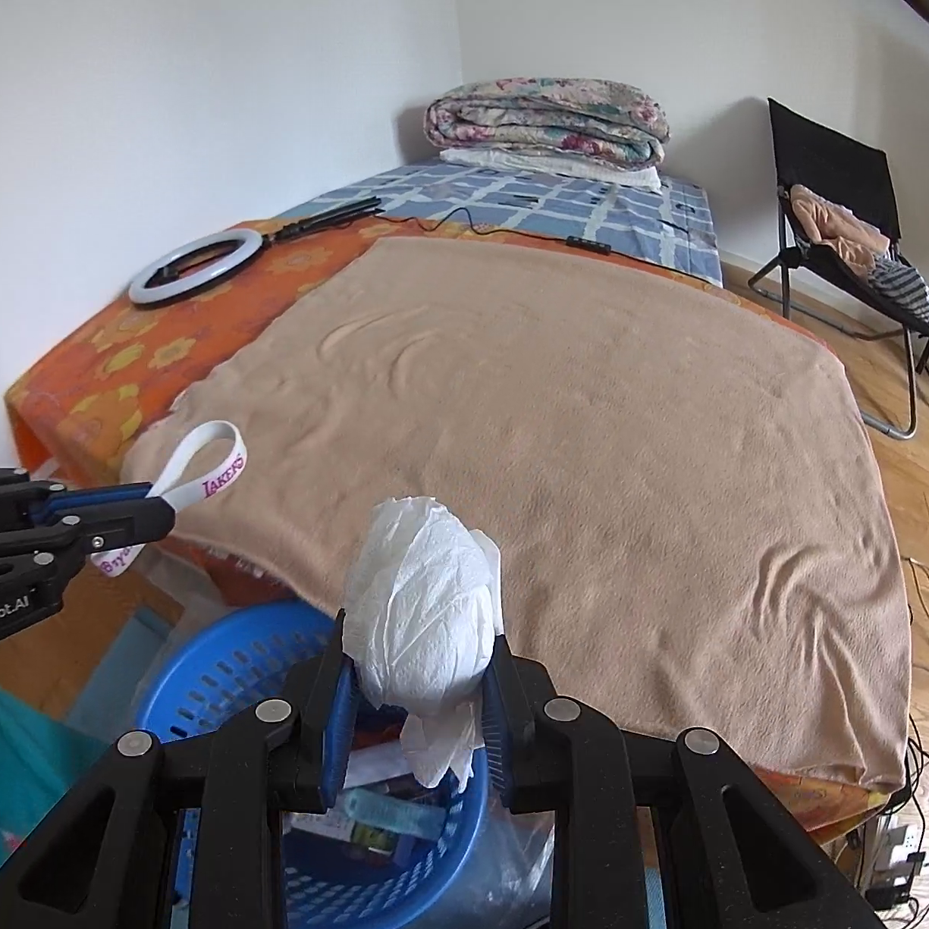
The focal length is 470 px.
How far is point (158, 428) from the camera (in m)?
0.364
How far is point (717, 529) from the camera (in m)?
0.263
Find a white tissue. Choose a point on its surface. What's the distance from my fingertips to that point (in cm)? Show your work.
Where the fingertips would meet: pixel (421, 630), depth: about 12.9 cm
White tissue: pixel (425, 601), depth: about 10.1 cm
Ahead = object depth - fingertip depth = 10.1 - 12.9 = -2.8 cm
Right of the fingertips: about 0.0 cm
Down from the fingertips: about -1.4 cm
Total distance = sqrt(ahead^2 + right^2 + down^2) = sqrt((-2.8)^2 + 0.0^2 + (-1.4)^2) = 3.1 cm
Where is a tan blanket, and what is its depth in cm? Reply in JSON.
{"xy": [664, 461], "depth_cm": 30.3}
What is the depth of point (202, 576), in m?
0.623
